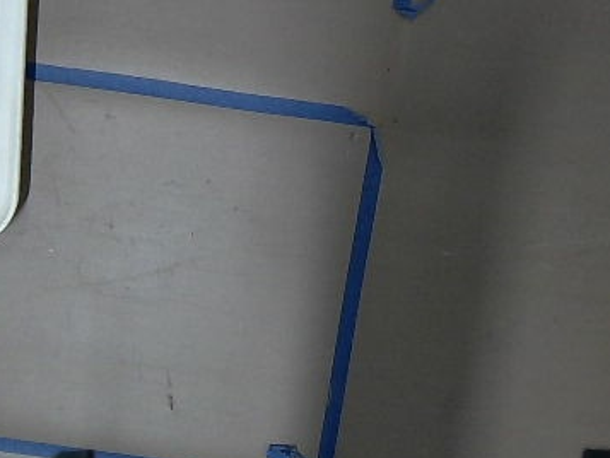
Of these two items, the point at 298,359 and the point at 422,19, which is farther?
the point at 298,359

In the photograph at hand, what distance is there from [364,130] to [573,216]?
135mm

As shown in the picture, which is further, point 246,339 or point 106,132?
point 246,339

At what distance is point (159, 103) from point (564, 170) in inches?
9.51

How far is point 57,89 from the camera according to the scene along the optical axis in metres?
0.455

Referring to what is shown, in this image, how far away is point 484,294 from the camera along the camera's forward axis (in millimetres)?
490

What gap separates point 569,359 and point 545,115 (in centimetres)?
15.4

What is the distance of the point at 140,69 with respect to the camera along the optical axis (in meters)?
0.453

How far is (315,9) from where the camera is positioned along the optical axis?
445 mm

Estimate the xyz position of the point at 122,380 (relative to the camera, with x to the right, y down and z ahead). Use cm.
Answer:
(-11.5, 9.5, 50.2)

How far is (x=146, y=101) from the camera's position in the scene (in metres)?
0.458

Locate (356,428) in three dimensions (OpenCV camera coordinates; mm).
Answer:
(32, 126, 512)

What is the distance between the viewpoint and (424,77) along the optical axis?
1.496 ft

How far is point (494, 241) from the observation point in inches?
18.96

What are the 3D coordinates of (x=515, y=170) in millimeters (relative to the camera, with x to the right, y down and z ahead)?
(124, -35, 471)

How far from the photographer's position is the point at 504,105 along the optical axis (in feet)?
1.511

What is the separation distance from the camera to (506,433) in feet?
1.687

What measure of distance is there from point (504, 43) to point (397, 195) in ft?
0.351

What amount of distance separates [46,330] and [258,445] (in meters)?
0.152

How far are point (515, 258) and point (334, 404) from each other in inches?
5.69

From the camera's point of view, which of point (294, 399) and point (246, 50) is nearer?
point (246, 50)
